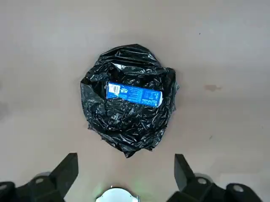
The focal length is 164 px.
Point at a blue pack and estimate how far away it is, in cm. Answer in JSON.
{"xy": [133, 93], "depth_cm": 53.5}
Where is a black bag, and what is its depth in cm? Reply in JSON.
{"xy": [127, 126], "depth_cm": 62.9}
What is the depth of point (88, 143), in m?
0.658
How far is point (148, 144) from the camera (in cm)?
58.3
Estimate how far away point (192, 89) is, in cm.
59.8
